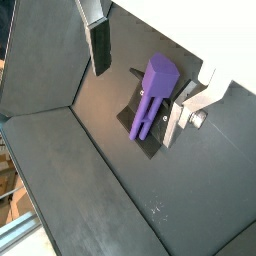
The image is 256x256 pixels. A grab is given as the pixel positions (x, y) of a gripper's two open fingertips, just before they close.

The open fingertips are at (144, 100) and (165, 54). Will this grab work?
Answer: Yes

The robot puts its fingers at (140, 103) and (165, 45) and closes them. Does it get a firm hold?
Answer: Yes

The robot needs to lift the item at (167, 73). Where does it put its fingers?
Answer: [[143, 64], [175, 91]]

